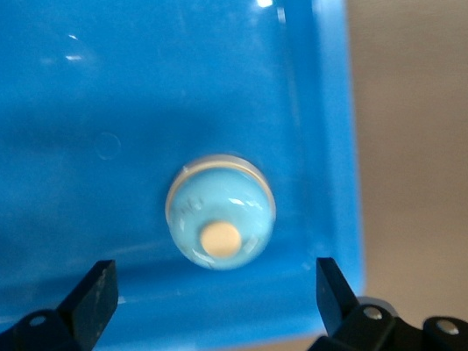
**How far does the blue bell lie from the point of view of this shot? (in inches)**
About 7.1 inches.

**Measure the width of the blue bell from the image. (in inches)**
About 2.4 inches.

